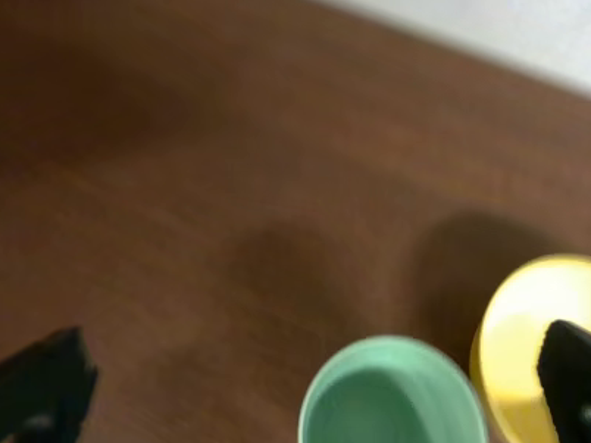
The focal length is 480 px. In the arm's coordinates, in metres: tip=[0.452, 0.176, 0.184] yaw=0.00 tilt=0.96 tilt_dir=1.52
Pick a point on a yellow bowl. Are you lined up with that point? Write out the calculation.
Yellow bowl: at (565, 287)
Where the gripper would land if lowered straight down: (292, 408)
Error right in the picture ~ 0.161 m
Error up in the picture ~ 0.066 m
Picture right, in the arm's axes = (cos(yaw), sin(yaw)) = (cos(0.00), sin(0.00)) = (1.000, 0.000)
Picture up, in the arm's axes = (-sin(yaw), cos(yaw)) = (0.000, 1.000)
Move = error right * picture right + error up * picture up = 0.161 * (1.000, 0.000) + 0.066 * (0.000, 1.000) = (0.161, 0.066) m
Target = tip + move = (0.452, 0.176) + (0.161, 0.066) = (0.613, 0.242) m
Distance to move = sqrt(0.161**2 + 0.066**2) = 0.174 m
Lined up (within 0.02 m)? 0.174 >= 0.02, so no
